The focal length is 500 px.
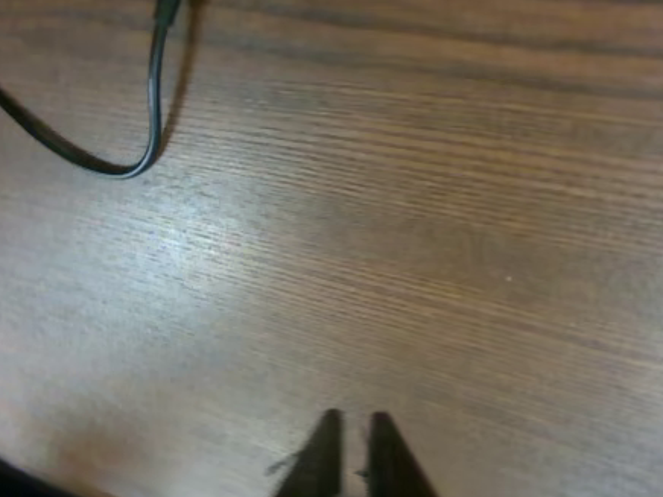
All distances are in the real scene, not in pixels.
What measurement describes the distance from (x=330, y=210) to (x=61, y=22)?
0.367ft

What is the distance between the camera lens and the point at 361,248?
159 mm

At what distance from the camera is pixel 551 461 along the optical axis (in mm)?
164

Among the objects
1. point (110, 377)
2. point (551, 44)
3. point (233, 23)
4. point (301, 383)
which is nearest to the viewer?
point (551, 44)

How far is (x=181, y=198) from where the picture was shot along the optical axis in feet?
0.601

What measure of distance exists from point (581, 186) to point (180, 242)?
0.467 ft

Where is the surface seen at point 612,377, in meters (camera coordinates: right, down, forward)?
(0.083, 0.038, 0.141)

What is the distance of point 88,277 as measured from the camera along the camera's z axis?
0.756 ft

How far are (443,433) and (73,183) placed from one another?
0.176m

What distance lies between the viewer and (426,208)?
0.469 ft

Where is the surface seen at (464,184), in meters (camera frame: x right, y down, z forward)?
(0.037, -0.018, 0.135)

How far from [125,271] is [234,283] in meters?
0.057

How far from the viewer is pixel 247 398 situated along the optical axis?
221 millimetres

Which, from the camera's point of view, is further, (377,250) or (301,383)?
(301,383)

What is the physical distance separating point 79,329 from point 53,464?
0.160m

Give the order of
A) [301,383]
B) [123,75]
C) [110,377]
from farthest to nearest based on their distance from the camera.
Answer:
[110,377], [301,383], [123,75]

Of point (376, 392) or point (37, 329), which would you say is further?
point (37, 329)

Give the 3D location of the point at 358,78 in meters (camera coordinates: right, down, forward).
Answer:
(0.007, -0.046, 0.135)

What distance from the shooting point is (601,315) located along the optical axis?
13.4 centimetres

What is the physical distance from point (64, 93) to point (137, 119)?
34mm

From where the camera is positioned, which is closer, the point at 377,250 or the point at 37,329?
the point at 377,250

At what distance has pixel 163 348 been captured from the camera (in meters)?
0.231

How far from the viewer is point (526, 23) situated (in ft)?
0.366
